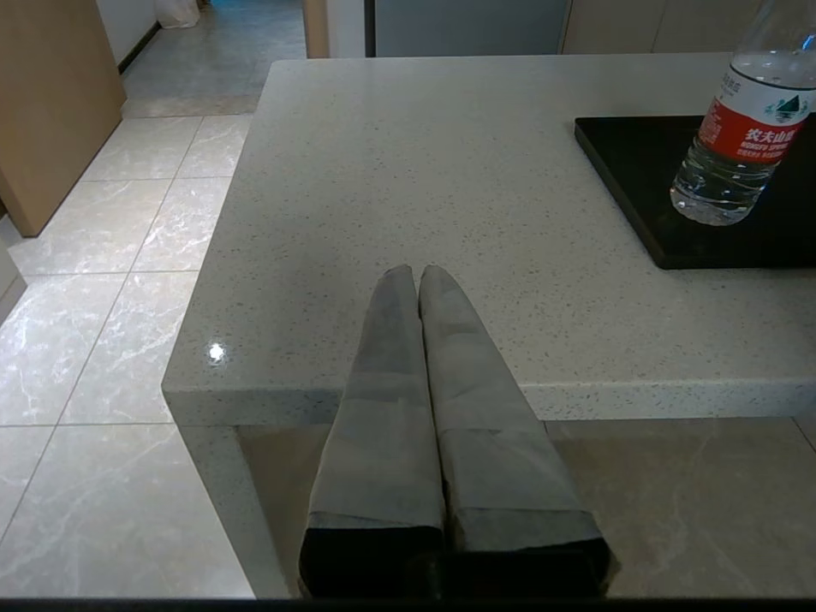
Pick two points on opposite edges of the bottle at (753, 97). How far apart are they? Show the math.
True span ≈ 6.5 cm
Edges: (722, 80), (800, 123)
Apparent span = sqrt((800 - 722)^2 + (123 - 80)^2) = 89 px
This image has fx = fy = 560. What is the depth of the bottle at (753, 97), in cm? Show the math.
Distance from the camera = focal length * true span / apparent span = 560 * 6.5 / 89 = 40.9 cm
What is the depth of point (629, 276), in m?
0.449
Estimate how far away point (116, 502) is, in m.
1.246
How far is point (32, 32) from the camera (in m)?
2.076
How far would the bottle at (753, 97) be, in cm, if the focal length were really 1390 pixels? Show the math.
Distance from the camera = focal length * true span / apparent span = 1390 * 6.5 / 89 = 101.5 cm
